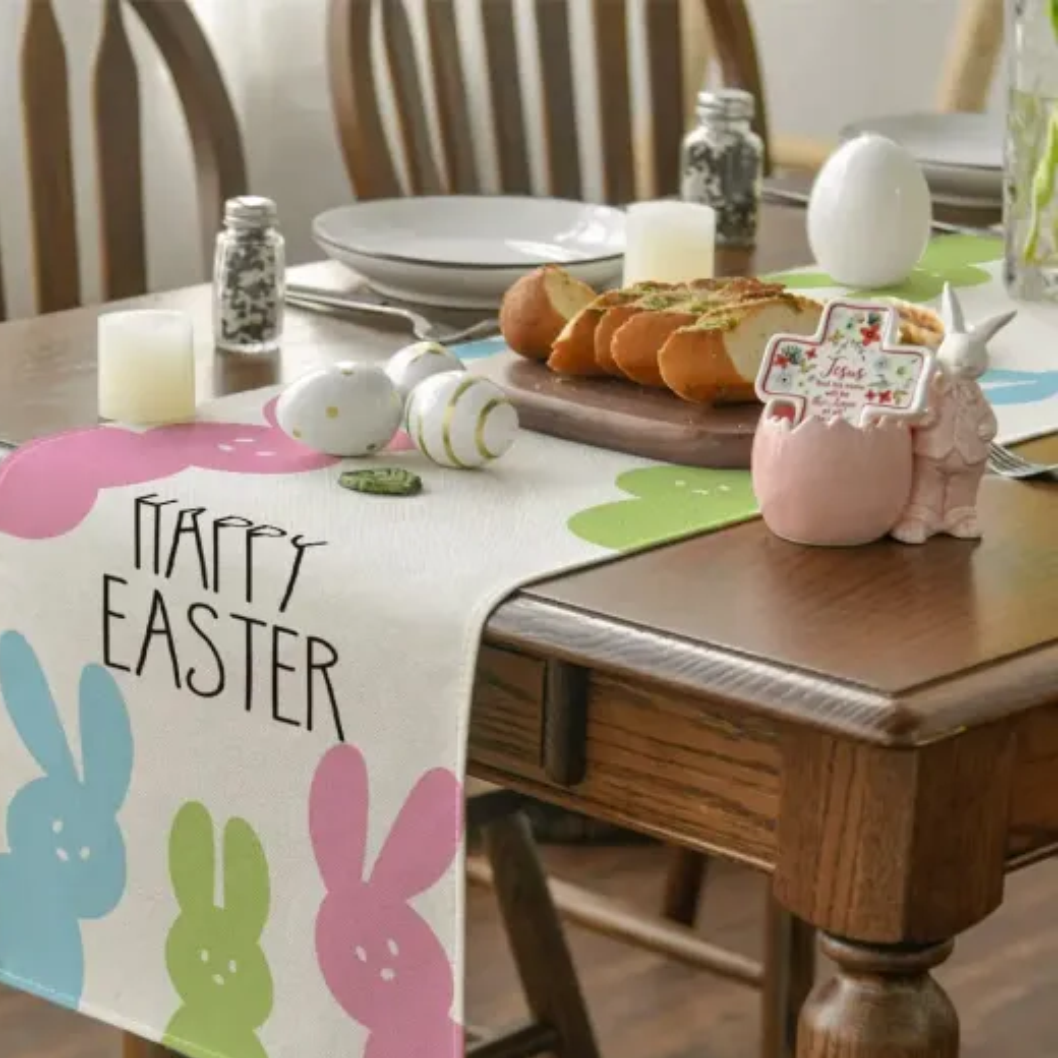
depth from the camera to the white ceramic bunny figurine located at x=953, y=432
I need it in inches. Roughly 85.5 in from the viewpoint.
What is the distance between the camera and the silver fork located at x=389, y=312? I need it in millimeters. It's about 2739 mm away.
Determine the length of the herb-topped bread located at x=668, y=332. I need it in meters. 0.272 m, roughly.
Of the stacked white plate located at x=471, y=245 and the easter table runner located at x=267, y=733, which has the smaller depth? The easter table runner is the nearer one.
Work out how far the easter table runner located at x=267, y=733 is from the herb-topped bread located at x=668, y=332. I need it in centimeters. Estimated: 38.8 cm.
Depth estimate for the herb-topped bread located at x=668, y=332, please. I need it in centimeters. Around 240.6 cm.
